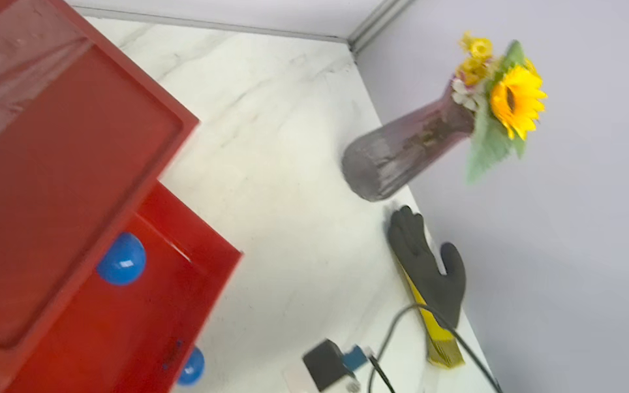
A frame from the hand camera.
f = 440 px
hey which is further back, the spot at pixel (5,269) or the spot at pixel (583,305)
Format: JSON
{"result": "spot at pixel (583,305)"}
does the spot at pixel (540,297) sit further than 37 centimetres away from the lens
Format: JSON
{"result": true}
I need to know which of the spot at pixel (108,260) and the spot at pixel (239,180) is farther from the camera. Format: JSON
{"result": "spot at pixel (239,180)"}
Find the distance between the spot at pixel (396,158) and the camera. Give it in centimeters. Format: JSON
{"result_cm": 68.2}
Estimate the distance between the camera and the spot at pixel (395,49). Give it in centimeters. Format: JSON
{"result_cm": 87.3}
